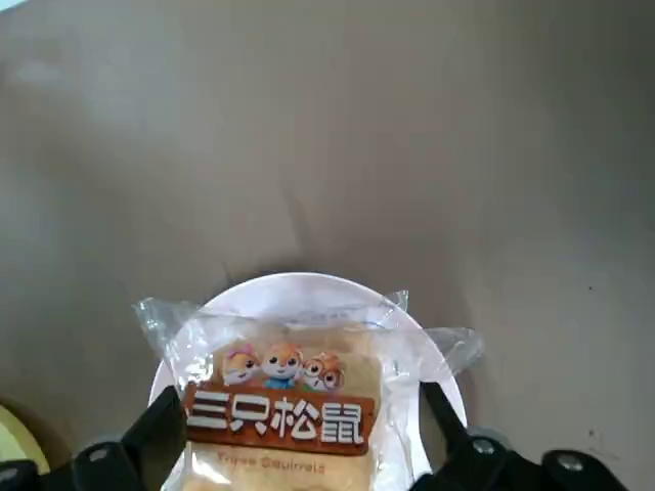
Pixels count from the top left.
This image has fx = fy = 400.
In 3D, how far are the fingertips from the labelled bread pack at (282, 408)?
2.0 centimetres
